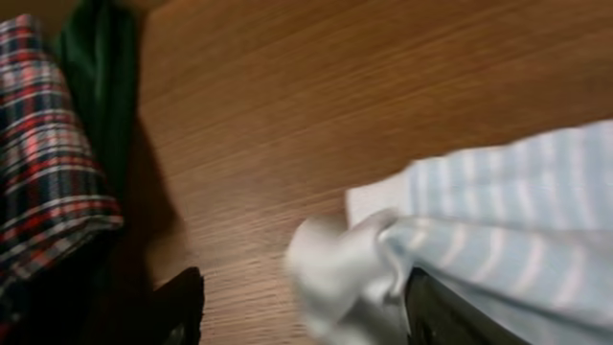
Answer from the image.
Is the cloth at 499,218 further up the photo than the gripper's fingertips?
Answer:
yes
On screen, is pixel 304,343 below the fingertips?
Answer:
yes
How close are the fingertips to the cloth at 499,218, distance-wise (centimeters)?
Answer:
about 8.7 centimetres
